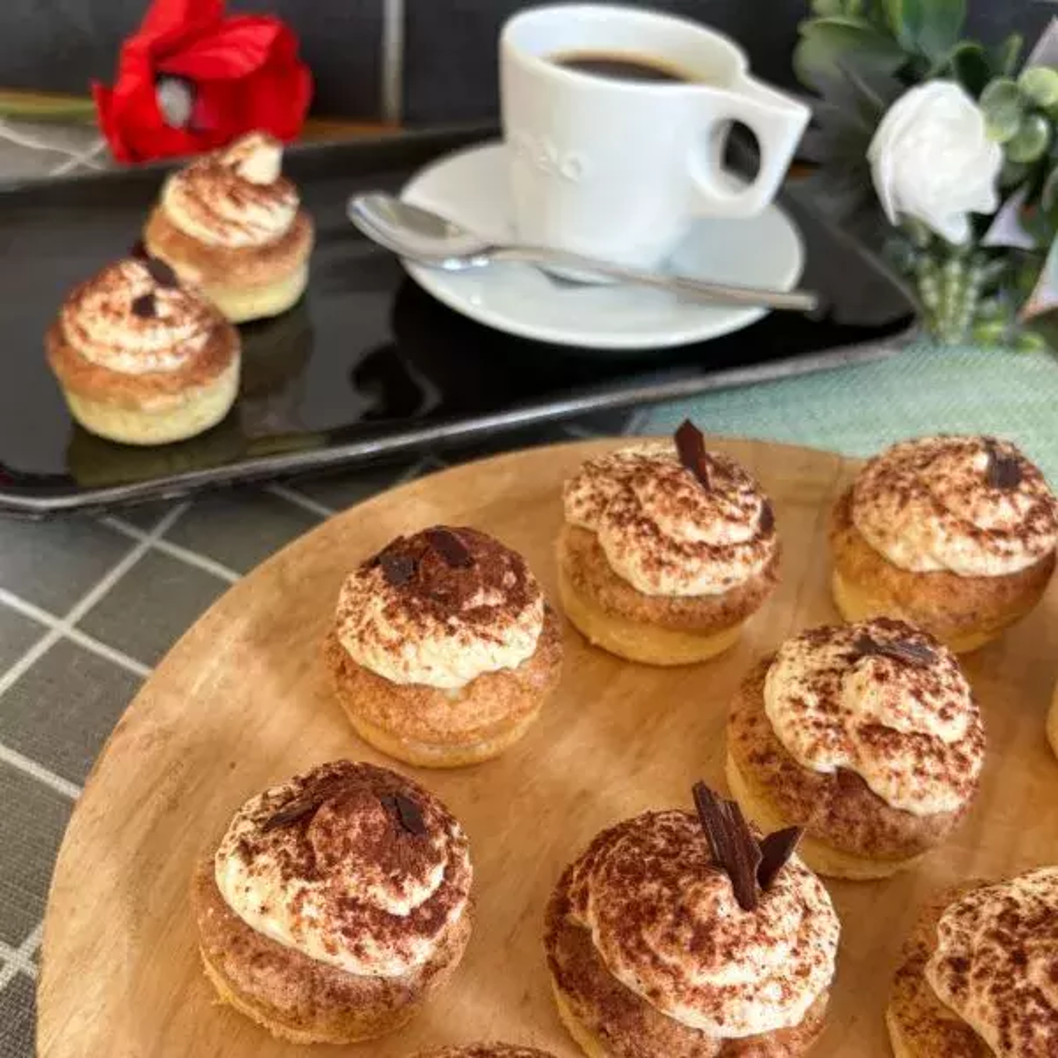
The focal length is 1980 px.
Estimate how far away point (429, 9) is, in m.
0.62
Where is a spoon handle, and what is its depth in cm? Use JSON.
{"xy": [662, 279], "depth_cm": 54.1}
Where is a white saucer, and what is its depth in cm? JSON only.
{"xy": [596, 305], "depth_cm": 54.1}
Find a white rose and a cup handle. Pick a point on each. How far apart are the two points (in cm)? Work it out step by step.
White rose: pixel (935, 159), depth ≈ 53.6 cm
Cup handle: pixel (771, 141), depth ≈ 52.8 cm
Difference across the image ≈ 4.6 cm
Depth difference = 53.6 − 52.8 = 0.8 cm
Distance = √(difference across the image² + depth difference²) = √(4.6² + 0.8²) = 4.7 cm
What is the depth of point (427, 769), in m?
0.44
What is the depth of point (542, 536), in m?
0.49
